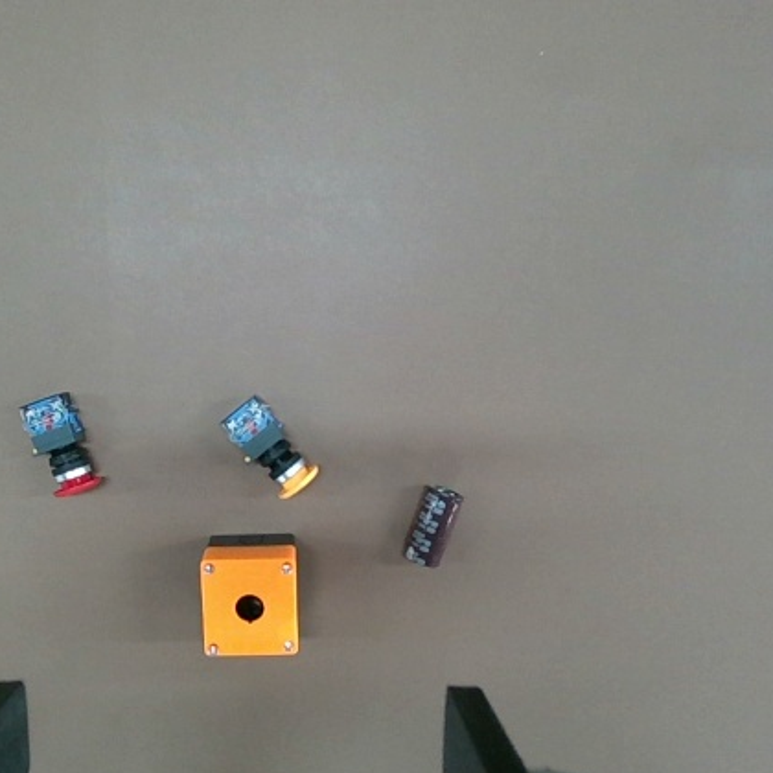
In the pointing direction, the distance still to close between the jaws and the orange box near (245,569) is 0.368m.
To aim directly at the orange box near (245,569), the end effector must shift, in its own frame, down.
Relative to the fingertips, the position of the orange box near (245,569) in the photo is higher.
